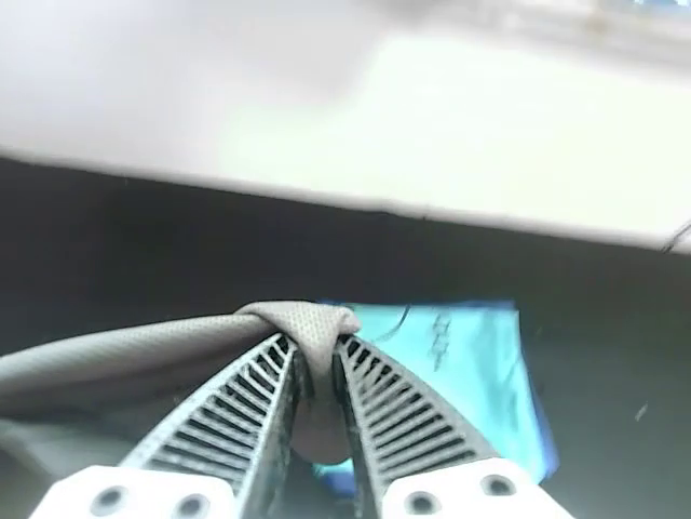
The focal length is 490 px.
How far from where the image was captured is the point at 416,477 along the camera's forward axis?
0.255 feet

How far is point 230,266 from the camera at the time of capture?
0.49 m

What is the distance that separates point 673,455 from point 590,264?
20.9cm

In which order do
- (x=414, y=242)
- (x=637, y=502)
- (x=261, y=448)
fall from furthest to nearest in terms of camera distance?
1. (x=414, y=242)
2. (x=637, y=502)
3. (x=261, y=448)

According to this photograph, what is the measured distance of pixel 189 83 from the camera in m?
0.48

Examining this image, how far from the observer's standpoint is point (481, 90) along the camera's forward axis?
18.37 inches

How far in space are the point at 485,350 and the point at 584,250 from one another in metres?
0.22

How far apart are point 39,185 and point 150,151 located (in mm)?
117

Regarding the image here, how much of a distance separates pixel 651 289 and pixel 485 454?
55.5 centimetres

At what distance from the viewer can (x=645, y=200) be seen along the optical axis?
1.817 ft

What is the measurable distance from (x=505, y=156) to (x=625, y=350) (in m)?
0.23

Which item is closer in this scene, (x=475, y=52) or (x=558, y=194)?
(x=475, y=52)

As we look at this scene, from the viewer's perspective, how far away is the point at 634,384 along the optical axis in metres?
0.46

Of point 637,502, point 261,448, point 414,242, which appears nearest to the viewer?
point 261,448

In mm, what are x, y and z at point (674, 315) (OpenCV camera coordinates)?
(354, 67, 521)

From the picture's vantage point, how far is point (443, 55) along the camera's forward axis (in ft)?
1.46

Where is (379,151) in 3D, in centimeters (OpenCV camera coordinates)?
(4.2, -10.7, 52.3)

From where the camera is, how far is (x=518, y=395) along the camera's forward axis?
16.27 inches

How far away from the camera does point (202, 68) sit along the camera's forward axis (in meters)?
0.47

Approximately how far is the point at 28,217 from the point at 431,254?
41.2 centimetres

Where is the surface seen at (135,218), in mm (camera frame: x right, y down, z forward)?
(-211, -34, 507)

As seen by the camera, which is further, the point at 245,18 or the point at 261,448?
the point at 245,18
